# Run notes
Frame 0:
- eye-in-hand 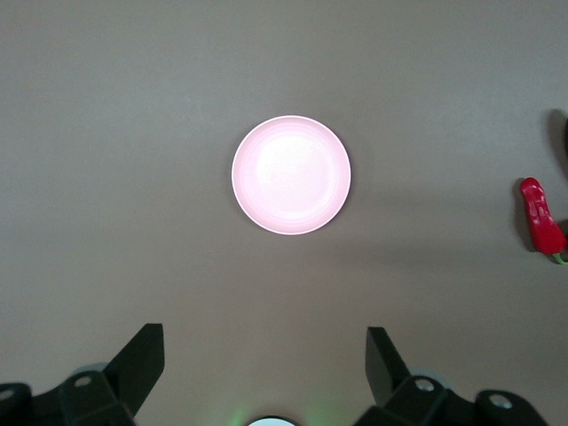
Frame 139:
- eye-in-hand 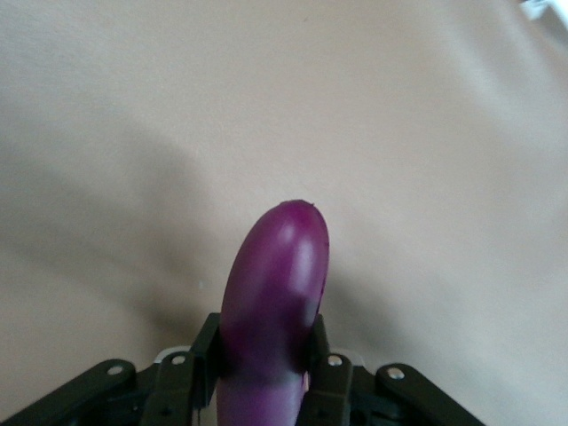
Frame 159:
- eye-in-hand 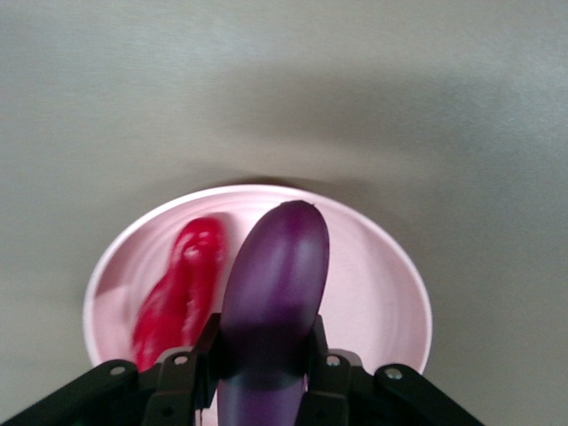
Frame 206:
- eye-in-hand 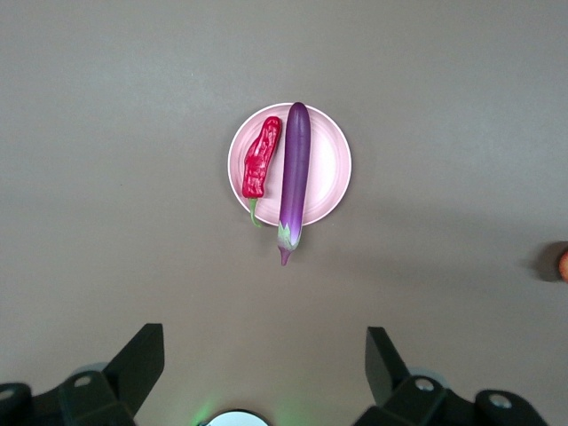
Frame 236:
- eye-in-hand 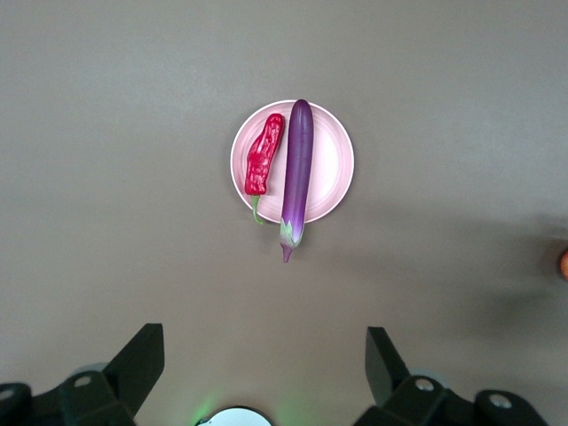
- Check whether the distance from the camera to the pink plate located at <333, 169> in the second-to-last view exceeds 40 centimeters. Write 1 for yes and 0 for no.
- 1
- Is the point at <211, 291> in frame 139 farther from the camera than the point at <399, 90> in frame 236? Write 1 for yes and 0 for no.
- 0
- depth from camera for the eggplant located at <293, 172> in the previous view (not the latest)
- Around 53 centimeters.
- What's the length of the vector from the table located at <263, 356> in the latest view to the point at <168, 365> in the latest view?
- Around 19 centimeters.
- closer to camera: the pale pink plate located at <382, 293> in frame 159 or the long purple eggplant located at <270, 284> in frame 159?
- The long purple eggplant.
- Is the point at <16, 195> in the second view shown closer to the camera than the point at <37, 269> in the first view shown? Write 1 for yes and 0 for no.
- 1
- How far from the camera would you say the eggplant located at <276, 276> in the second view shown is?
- Around 12 centimeters.
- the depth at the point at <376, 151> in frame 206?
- Around 56 centimeters.
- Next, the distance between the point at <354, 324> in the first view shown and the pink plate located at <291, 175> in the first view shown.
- Around 30 centimeters.
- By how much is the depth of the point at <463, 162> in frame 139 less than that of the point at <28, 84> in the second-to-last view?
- 29 centimeters.
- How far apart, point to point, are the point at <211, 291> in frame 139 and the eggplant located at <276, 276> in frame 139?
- Around 13 centimeters.
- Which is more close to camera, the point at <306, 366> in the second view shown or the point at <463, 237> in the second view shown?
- The point at <306, 366> in the second view shown.
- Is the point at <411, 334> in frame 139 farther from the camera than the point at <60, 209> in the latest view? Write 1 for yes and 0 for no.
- 0
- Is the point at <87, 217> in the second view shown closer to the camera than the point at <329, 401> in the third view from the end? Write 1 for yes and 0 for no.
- 0
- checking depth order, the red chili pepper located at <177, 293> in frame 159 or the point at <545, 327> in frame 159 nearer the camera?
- The red chili pepper located at <177, 293> in frame 159.
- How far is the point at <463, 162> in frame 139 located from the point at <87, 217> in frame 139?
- Around 28 centimeters.
